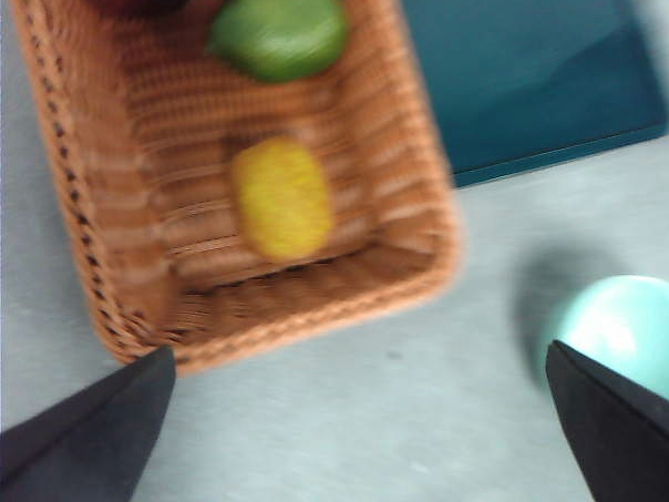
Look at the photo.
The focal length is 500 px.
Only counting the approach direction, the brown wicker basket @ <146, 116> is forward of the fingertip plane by 202 millimeters.
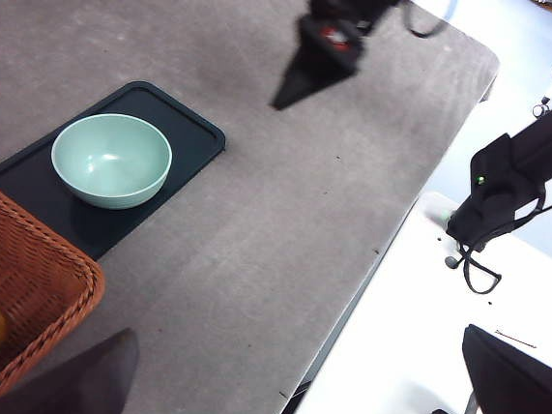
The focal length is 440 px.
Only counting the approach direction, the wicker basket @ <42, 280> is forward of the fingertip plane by 282 millimeters.
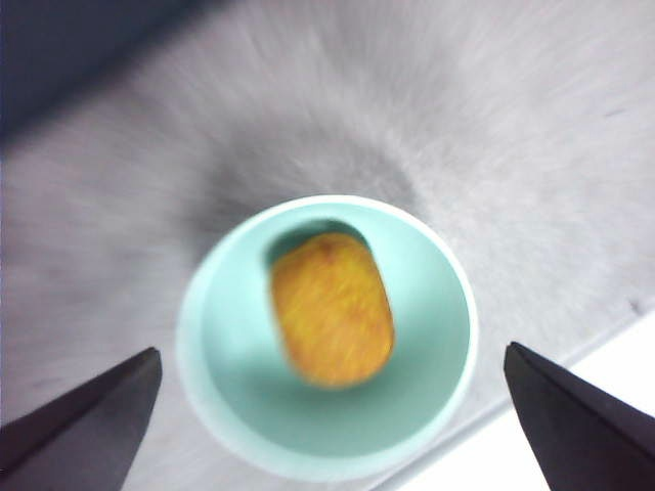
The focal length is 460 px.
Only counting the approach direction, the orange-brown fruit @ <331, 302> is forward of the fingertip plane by 71 millimeters.
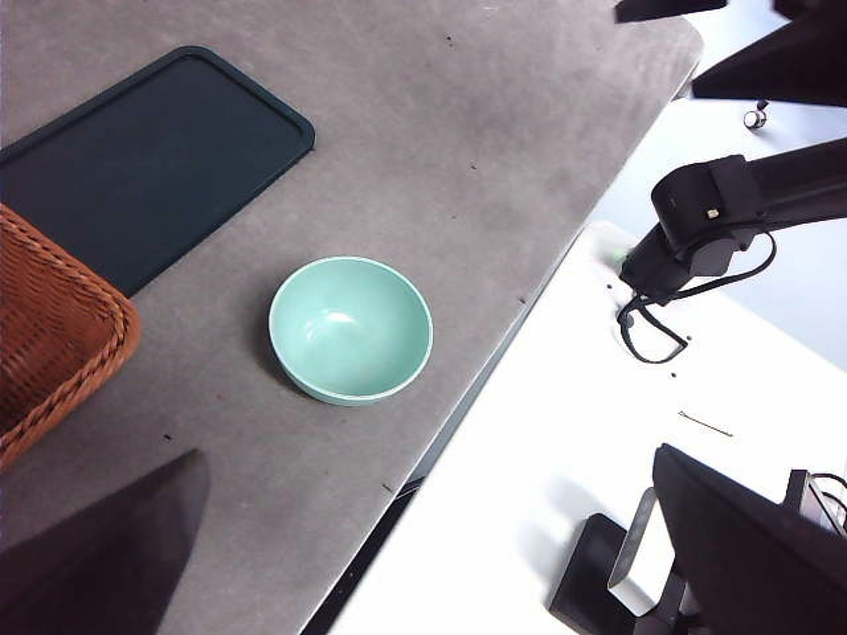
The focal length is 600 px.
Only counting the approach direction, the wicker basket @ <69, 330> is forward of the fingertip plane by 280 millimeters.
